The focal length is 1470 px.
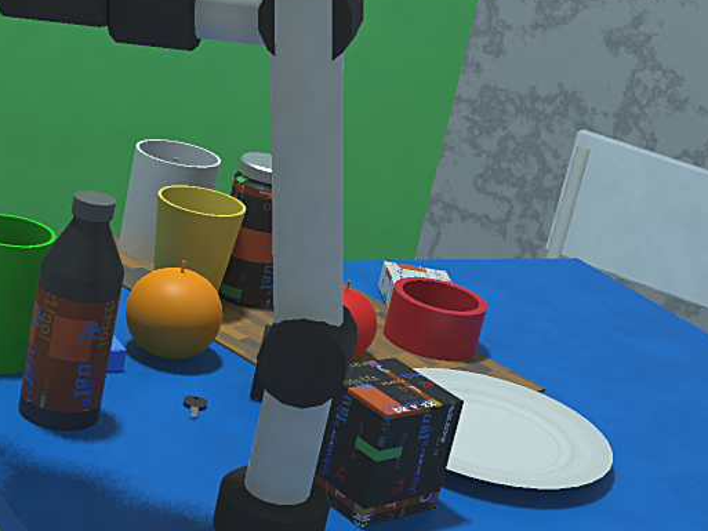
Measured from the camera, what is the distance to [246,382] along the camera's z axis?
1246 millimetres

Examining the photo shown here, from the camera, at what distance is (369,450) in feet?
3.401

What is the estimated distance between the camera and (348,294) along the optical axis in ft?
4.304

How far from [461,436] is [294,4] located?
467 mm

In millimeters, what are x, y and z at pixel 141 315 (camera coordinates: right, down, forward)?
(-175, 41, 1223)

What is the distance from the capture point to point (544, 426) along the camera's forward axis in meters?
1.272

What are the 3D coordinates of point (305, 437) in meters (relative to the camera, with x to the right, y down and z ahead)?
(-0.032, 0.114, 0.971)

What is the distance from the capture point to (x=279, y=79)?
90.3 centimetres

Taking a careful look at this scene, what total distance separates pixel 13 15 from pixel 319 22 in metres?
0.183

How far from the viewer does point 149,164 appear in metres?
1.436

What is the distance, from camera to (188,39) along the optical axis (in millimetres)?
910

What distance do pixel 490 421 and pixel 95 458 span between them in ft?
1.189

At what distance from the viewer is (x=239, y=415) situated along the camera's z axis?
1.182 meters

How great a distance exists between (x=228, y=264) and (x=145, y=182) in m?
0.127

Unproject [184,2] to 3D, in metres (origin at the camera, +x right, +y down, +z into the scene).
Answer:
(-0.102, -0.159, 0.895)

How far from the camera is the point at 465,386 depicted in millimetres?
1307

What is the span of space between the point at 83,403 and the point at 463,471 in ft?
0.960

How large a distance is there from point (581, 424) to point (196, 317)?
1.138 feet
